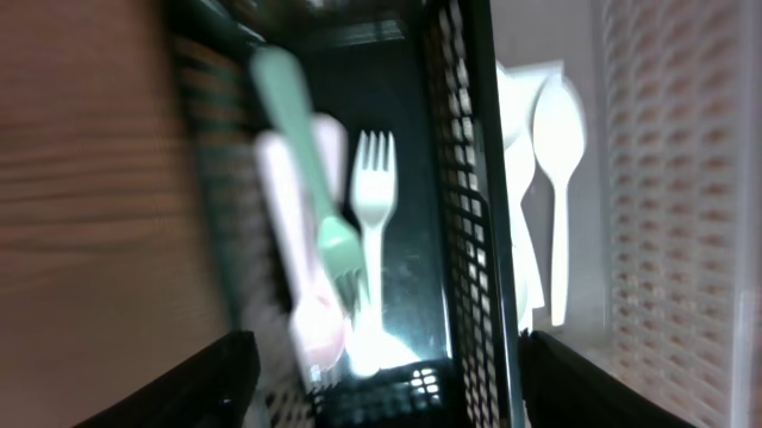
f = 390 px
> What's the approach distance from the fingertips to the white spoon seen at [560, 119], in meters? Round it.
~0.18 meters.
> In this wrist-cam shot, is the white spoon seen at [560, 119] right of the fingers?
Yes.
